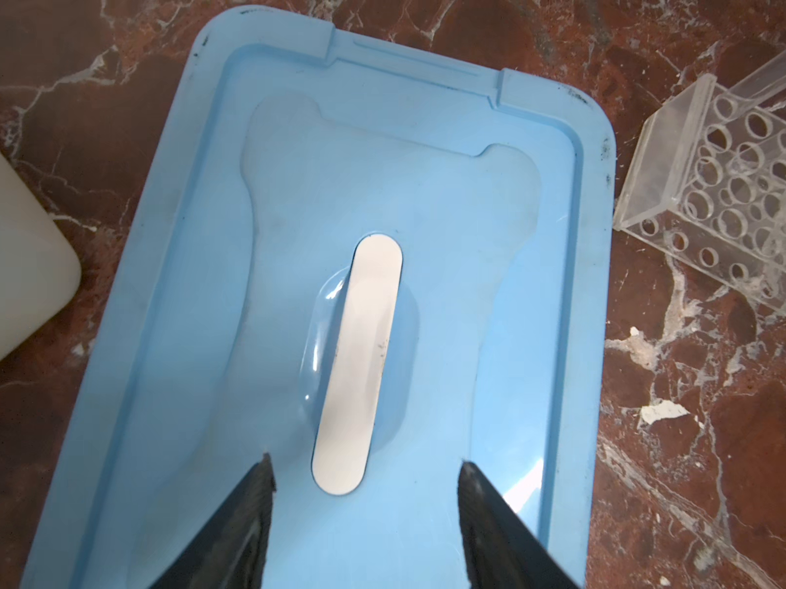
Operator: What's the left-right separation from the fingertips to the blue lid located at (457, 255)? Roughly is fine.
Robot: right: 5 centimetres
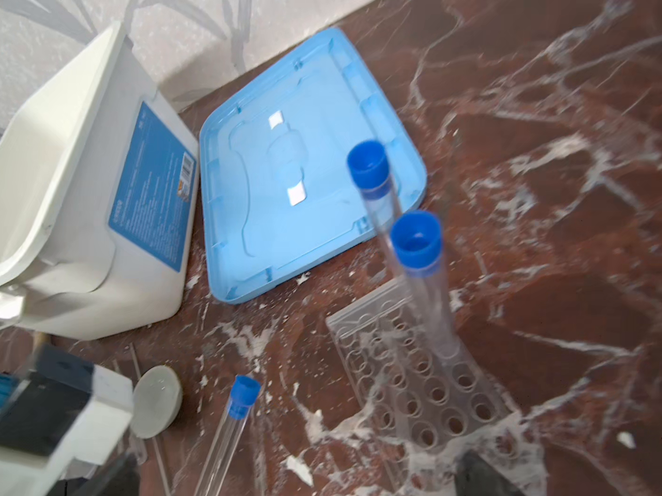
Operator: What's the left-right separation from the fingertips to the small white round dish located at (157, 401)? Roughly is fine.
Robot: left: 14 centimetres
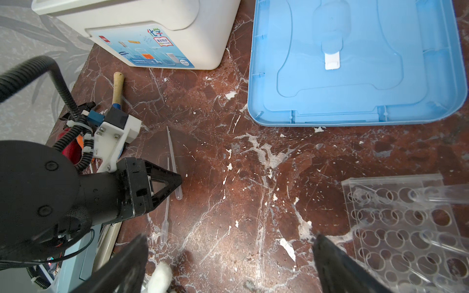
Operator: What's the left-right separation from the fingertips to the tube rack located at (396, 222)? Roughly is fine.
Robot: right: 19 centimetres
